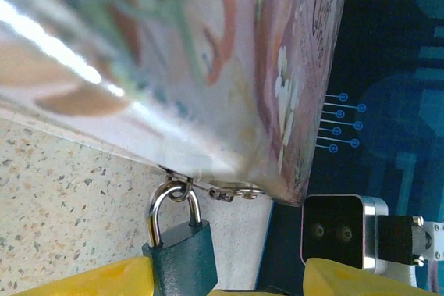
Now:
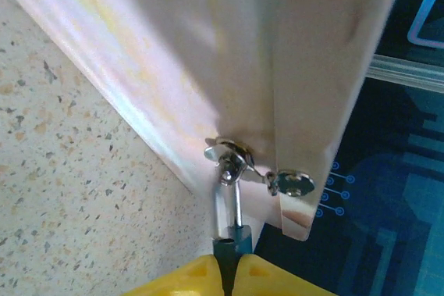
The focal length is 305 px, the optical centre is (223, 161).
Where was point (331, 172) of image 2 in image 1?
[339, 105]
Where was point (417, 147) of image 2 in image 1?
[429, 59]
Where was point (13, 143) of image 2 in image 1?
out of view
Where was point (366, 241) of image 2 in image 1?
[385, 168]
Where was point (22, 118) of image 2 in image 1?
out of view
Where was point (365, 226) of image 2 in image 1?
[383, 153]
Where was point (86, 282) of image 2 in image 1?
[91, 267]
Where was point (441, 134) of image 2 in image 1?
out of view
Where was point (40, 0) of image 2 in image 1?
out of view
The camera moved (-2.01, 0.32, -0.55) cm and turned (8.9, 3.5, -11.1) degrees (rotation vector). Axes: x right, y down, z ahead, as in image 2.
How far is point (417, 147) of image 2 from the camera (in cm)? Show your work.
Same point in image 1: (429, 59)
Lens distortion: small
Corrected for the turn = (429, 59) rotated by (-8.9, -3.5, 11.1) degrees = (408, 149)
Parallax in x = 408 - 417 = -9 px, too small to triangulate
Estimated depth ≈ 63.8 cm
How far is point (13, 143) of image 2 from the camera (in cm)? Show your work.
Same point in image 1: out of view, so can't triangulate
Estimated depth ≈ 8.9 cm
